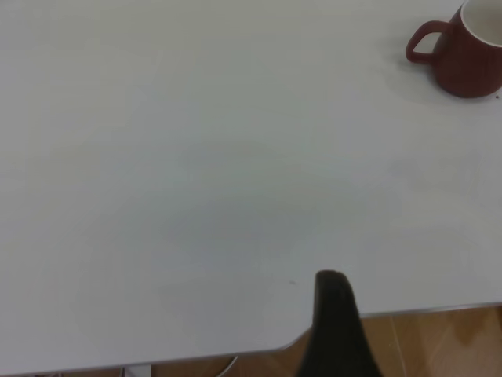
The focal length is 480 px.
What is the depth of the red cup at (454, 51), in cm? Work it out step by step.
Actual span ≈ 9.3 cm
Edge pixels: (454, 16), (454, 94)
Span in pixels = 94 - 16 = 78 px
Distance = focal length × actual span / span in pixels = 480 × 9.3 / 78 = 57.2 cm
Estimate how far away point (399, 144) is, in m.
0.551
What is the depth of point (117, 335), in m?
0.457
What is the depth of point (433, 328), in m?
1.388
